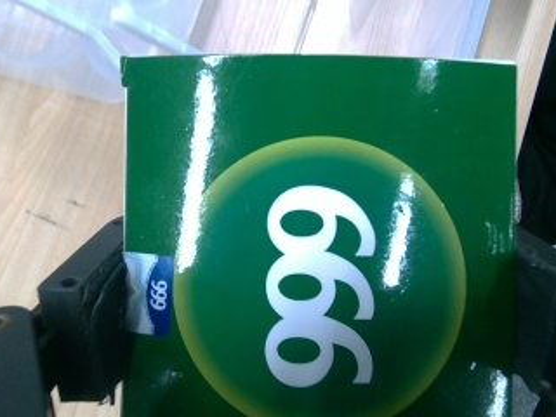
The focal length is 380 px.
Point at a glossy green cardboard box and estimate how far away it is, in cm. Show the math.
Location: (322, 165)
Opposite edges: (125, 235), (513, 235)
Apparent span = 513 - 125 = 388 px
Physical span: about 7.5 cm
Distance = focal length * physical span / apparent span = 380 * 7.5 / 388 = 7.3 cm
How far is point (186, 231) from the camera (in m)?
0.073
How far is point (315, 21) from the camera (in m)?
0.278
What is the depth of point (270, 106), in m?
0.072
